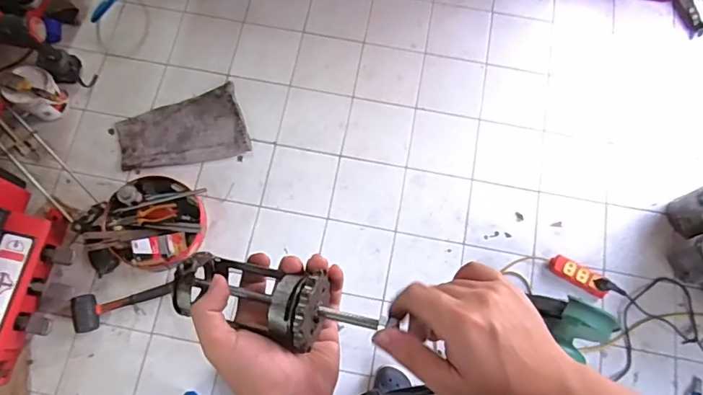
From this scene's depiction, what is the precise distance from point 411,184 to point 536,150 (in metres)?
0.40

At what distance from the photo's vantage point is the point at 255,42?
155.8 cm

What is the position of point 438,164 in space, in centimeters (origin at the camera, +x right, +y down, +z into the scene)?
(25.4, -9.6, 144.4)

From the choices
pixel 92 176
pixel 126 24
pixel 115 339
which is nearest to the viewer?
pixel 115 339

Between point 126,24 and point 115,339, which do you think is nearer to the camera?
point 115,339

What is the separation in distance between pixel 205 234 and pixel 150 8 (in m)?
0.79

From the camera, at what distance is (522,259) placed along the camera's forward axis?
1.38 meters

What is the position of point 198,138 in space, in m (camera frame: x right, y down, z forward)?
(-0.450, -0.173, 1.450)

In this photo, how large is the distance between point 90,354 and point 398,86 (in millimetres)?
1138

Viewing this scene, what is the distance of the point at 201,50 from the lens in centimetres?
155.2

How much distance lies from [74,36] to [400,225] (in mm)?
1173

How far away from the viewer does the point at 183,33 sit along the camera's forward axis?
157.1 centimetres

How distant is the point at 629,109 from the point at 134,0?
1.60 meters

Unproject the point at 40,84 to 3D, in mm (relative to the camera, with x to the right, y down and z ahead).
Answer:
(-865, -314, 1376)

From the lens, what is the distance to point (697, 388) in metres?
1.28

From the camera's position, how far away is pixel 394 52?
1.56m

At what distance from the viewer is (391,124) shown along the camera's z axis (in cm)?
148.6

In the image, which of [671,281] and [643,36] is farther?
[643,36]

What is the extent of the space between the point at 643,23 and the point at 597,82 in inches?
11.30

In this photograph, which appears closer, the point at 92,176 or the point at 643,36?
the point at 92,176

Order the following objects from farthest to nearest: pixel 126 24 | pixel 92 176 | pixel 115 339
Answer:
pixel 126 24
pixel 92 176
pixel 115 339

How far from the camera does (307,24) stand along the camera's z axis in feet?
5.19

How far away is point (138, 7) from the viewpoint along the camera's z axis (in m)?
1.59
